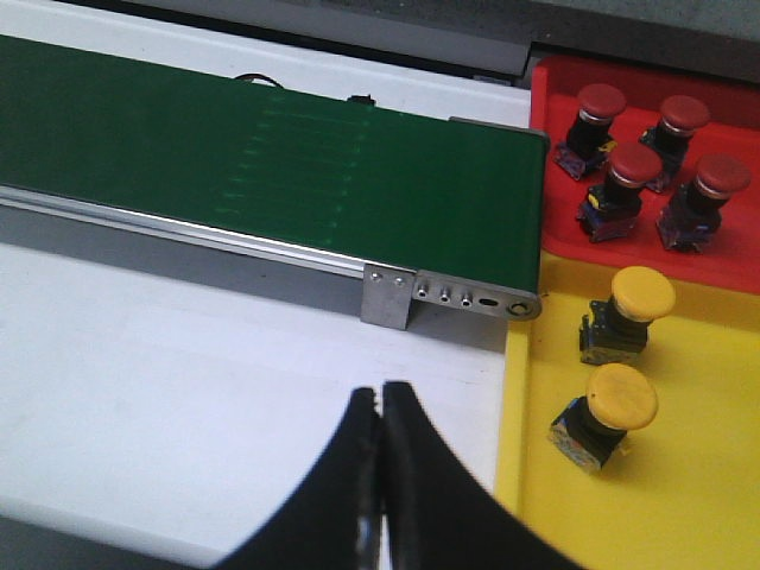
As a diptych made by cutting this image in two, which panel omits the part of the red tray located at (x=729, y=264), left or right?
left

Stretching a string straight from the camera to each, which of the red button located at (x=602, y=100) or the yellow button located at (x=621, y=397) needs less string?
the yellow button

